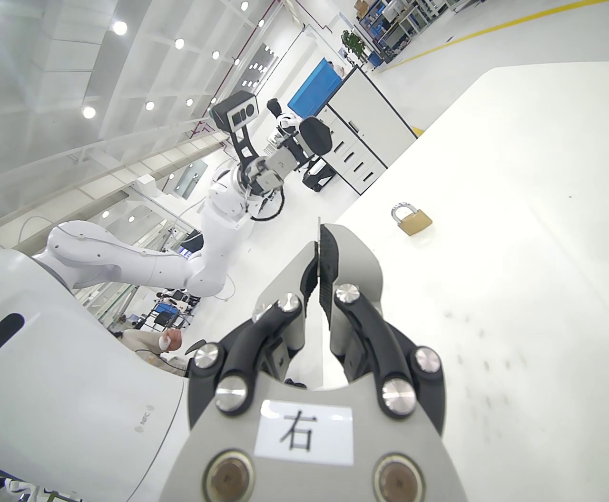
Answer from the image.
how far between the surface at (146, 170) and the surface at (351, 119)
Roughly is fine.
4.47m
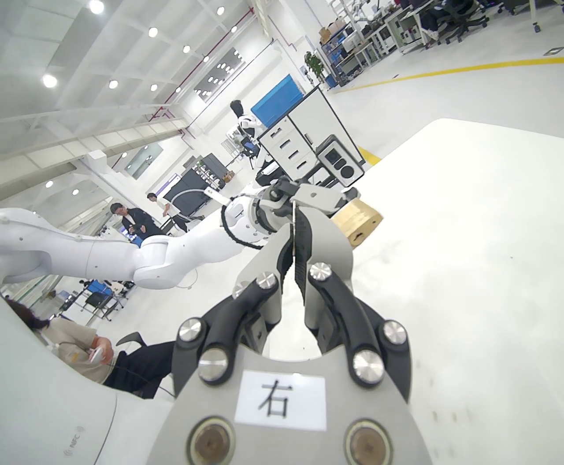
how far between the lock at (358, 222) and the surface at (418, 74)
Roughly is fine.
3.91m
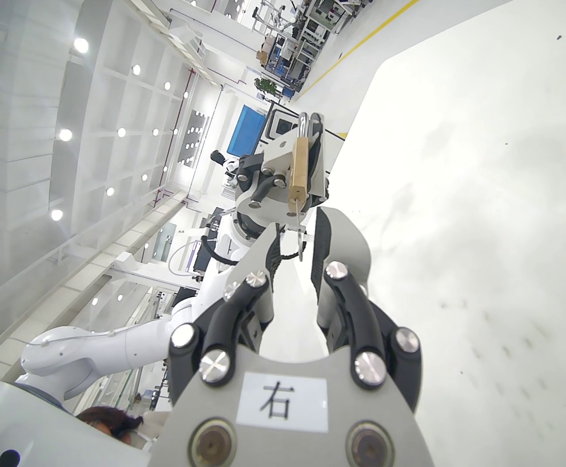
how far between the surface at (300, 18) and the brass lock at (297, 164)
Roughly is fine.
5.82m
